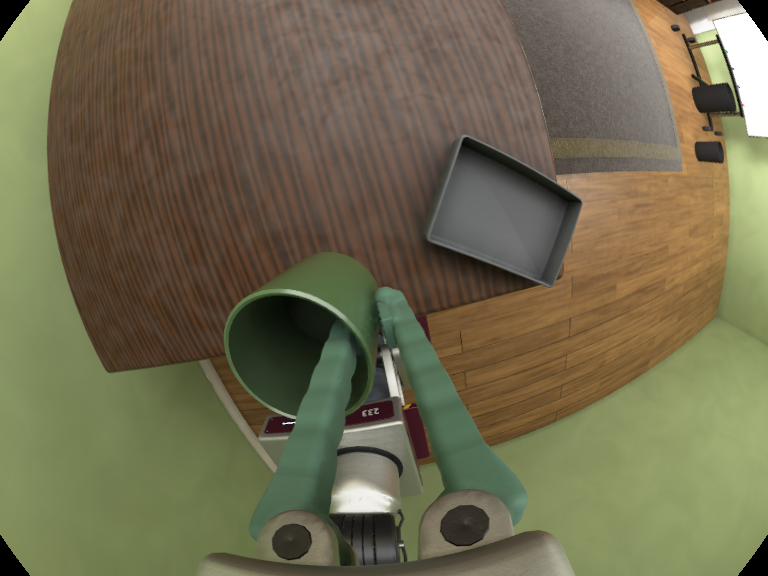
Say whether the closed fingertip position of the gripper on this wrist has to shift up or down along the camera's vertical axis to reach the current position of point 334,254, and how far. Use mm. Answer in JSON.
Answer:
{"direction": "up", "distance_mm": 37}

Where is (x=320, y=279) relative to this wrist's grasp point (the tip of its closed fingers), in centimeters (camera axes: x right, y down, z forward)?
(-2.5, -1.8, -3.8)

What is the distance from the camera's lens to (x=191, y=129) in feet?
0.995

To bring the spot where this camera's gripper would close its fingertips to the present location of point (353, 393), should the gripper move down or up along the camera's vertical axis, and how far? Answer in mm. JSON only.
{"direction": "down", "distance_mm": 45}

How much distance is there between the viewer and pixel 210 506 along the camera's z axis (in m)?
0.927

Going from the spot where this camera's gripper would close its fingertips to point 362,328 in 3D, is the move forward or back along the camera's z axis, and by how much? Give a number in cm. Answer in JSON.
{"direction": "back", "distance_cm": 4.8}

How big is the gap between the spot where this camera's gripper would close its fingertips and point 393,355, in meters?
0.510

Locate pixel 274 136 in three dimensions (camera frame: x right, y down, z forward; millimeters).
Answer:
(-153, -211, 322)

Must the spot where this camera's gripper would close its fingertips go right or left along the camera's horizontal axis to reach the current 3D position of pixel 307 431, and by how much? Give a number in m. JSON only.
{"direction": "left", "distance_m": 0.017}

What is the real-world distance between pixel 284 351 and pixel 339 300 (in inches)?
3.39

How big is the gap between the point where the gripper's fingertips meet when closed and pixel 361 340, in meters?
0.054

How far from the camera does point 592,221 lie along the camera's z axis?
4.132 ft

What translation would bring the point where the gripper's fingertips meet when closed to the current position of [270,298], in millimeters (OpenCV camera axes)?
(-70, -7, 1)

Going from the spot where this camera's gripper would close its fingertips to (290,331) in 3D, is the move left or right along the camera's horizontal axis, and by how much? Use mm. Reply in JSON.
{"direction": "left", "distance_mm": 66}

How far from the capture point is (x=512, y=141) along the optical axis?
337 millimetres

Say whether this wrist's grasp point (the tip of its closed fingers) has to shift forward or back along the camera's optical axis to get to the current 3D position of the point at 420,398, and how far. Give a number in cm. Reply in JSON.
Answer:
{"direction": "back", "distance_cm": 9.3}

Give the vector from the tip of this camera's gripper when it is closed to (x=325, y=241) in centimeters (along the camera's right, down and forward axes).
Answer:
(-7.5, -7.9, 20.1)

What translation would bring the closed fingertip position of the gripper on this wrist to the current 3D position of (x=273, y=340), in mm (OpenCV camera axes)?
(-70, 22, 5)

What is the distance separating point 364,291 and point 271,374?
0.263 ft

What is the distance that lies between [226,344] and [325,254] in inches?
3.52
